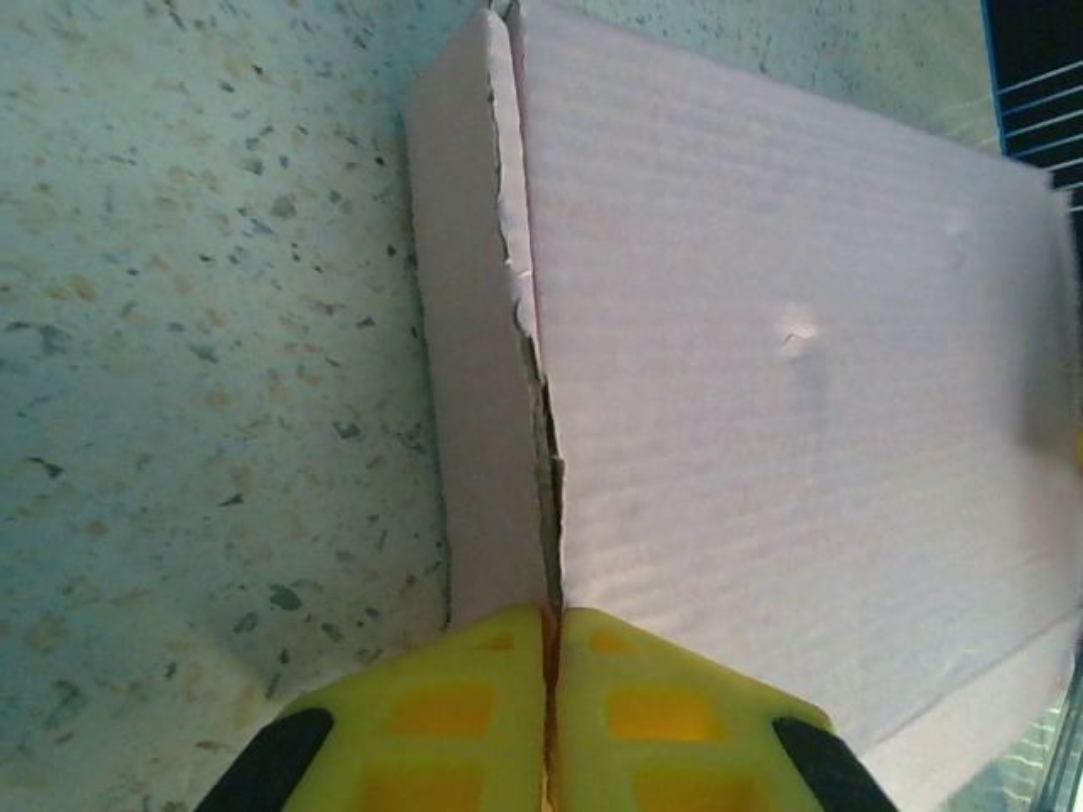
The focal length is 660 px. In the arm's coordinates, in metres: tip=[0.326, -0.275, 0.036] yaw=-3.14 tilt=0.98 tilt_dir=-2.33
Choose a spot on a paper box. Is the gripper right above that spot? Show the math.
Paper box: at (750, 325)
Spot straight below the gripper: (439, 624)
Error right in the picture ≈ 0.040 m
Error up in the picture ≈ 0.053 m
Picture right, in the arm's axes = (cos(yaw), sin(yaw)) = (cos(-3.14), sin(-3.14)) = (-1.000, -0.002)
Picture up, in the arm's axes = (-sin(yaw), cos(yaw)) = (0.002, -1.000)
Move = error right · picture right + error up · picture up = 0.040 · (-1.000, -0.002) + 0.053 · (0.002, -1.000) = (-0.040, -0.053) m
Goal = tip + move = (0.326, -0.275) + (-0.040, -0.053) = (0.286, -0.328) m
Length of the move = √((-0.040)² + (-0.053)²) = 0.066 m
Lined up (within 0.02 m)? 0.066 ≥ 0.02, so no
